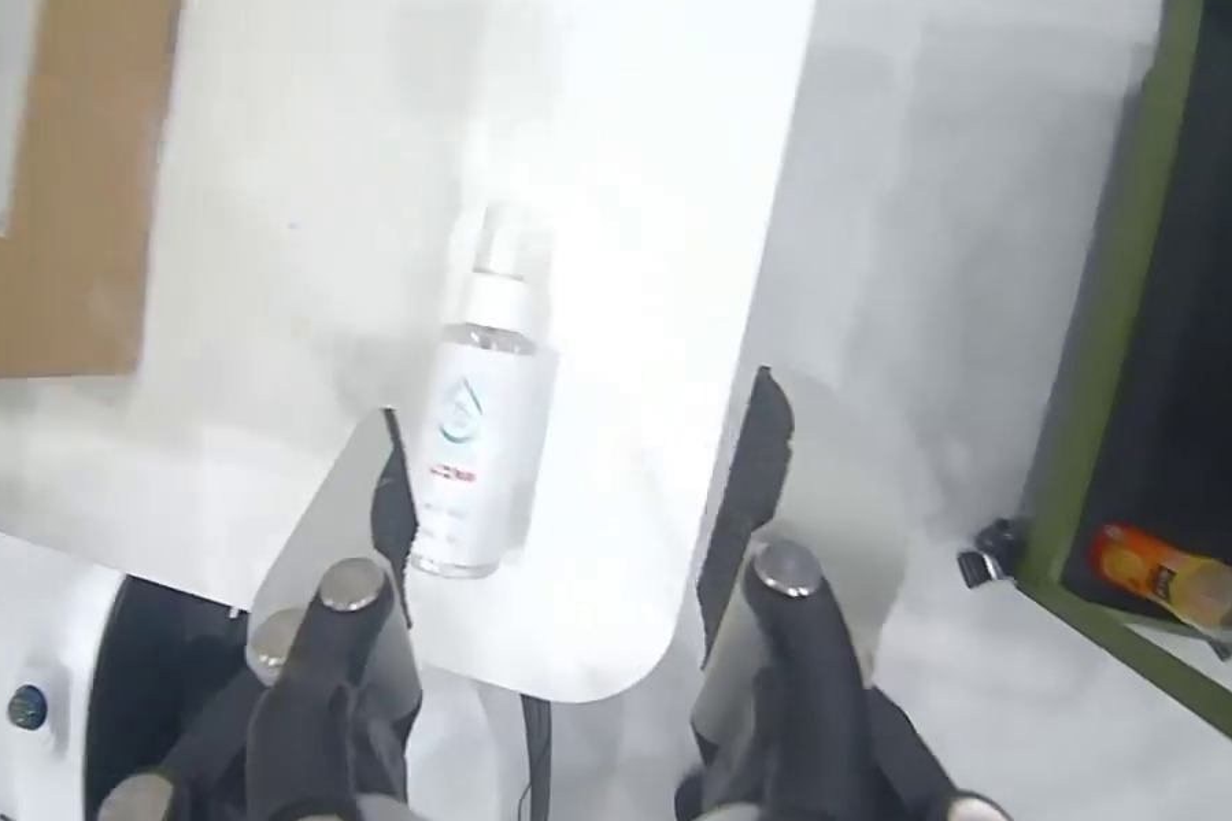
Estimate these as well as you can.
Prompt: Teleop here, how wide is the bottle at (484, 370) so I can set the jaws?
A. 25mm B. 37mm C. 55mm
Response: B.

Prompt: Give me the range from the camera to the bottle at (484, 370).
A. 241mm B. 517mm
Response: A.

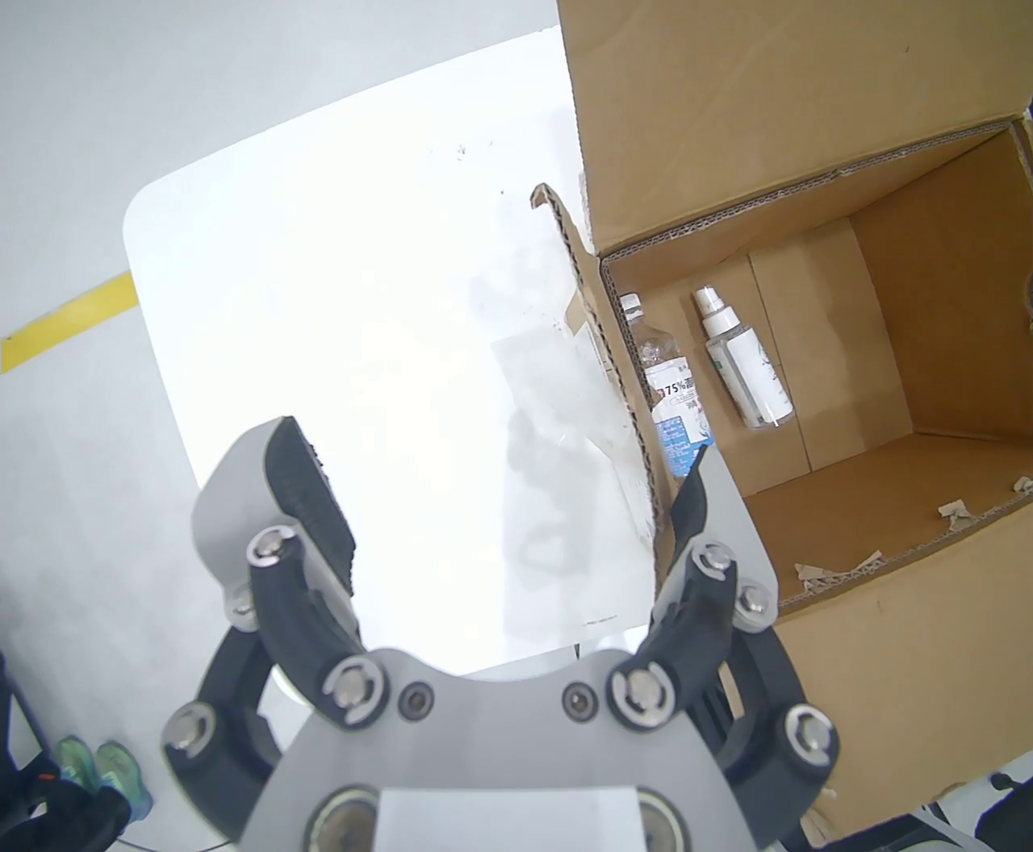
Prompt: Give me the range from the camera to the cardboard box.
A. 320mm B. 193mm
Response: B.

